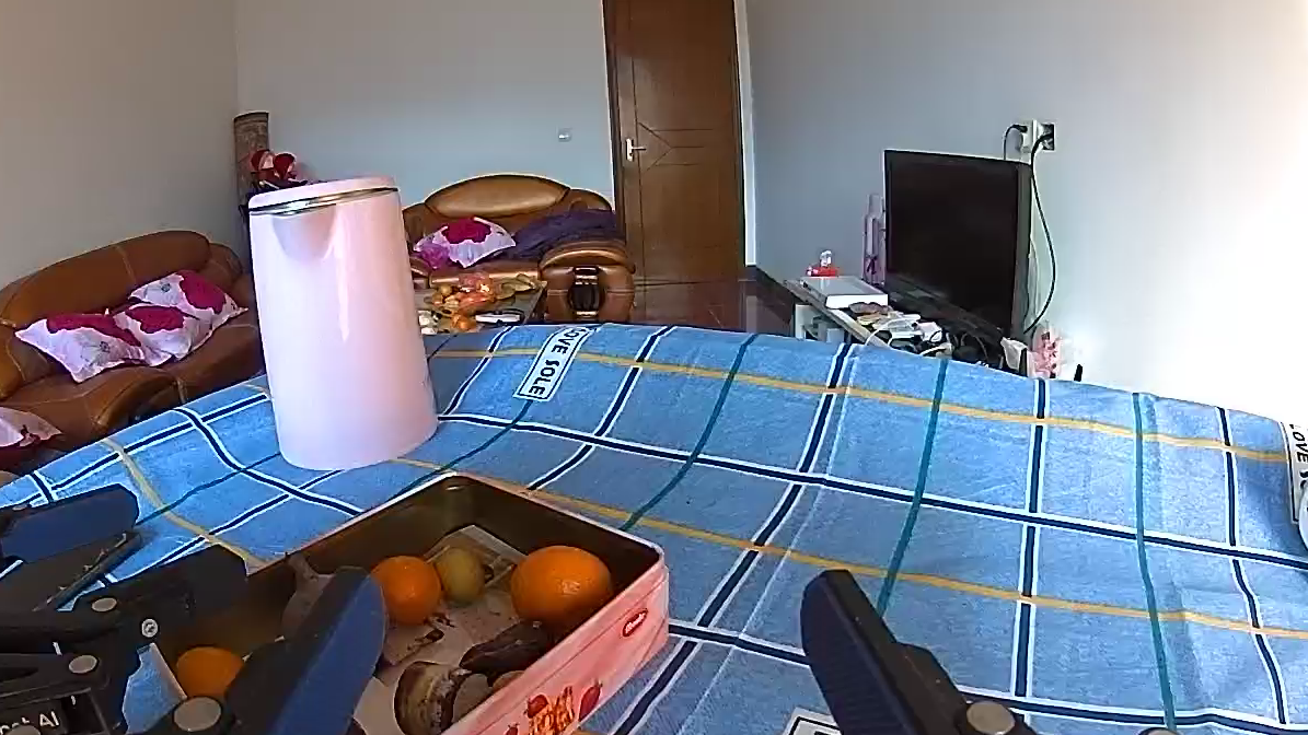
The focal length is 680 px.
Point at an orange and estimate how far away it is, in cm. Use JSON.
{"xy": [407, 581], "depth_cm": 30.8}
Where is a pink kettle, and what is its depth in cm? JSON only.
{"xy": [347, 369], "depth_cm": 47.9}
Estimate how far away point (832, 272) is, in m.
2.414
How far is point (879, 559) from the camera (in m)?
0.339
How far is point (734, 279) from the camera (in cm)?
456.9
